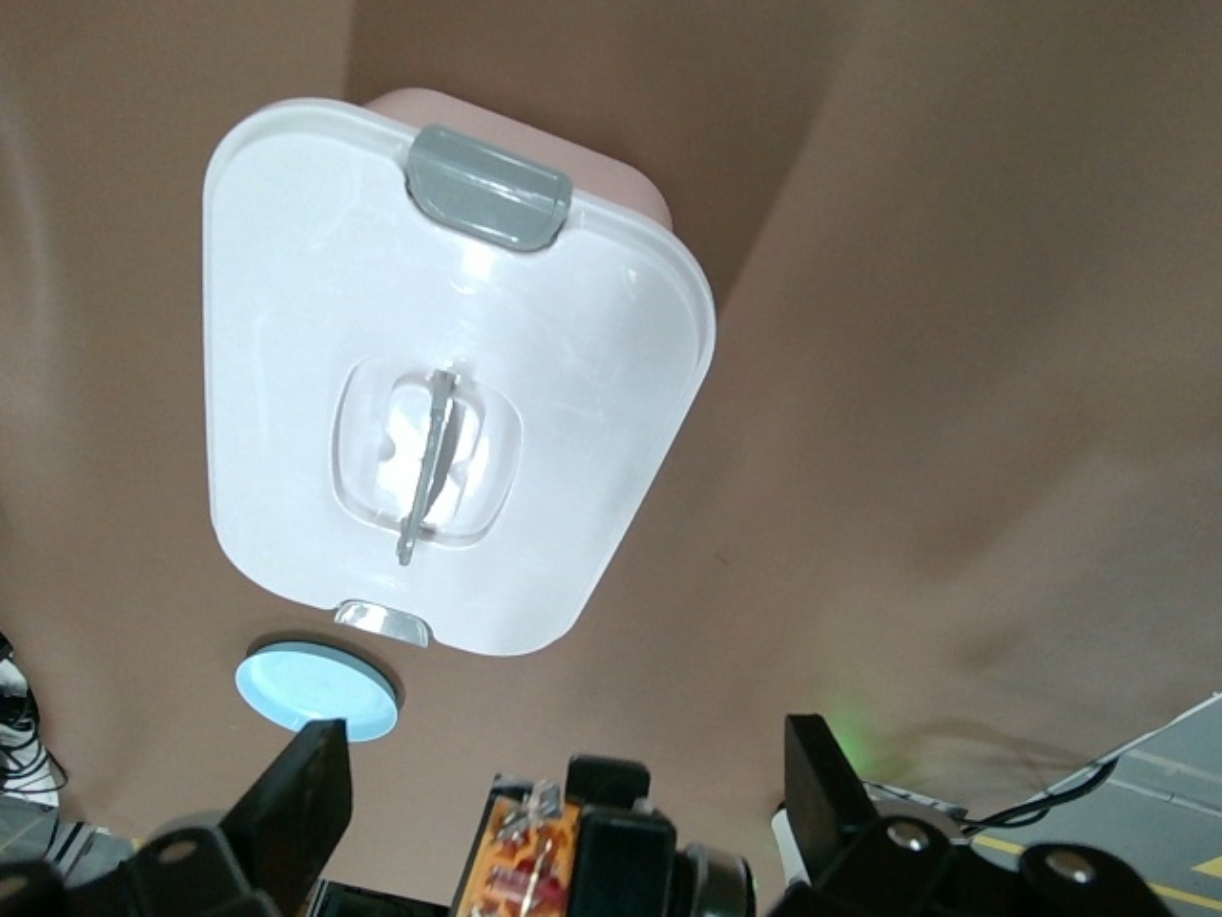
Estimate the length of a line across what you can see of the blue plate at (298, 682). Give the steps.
Real span ~ 18.4 cm
Edges: (237, 676), (396, 702)
Span in the image = sqrt((396 - 237)**2 + (702 - 676)**2) = 161 px
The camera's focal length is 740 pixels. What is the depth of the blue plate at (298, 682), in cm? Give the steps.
Depth = focal length * real span / span in the image = 740 * 18.4 / 161 = 84.6 cm
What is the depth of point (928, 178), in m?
0.430
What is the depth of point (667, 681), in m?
0.788
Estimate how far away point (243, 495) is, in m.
0.435
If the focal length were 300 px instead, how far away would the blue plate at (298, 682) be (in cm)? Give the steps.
Depth = focal length * real span / span in the image = 300 * 18.4 / 161 = 34.3 cm
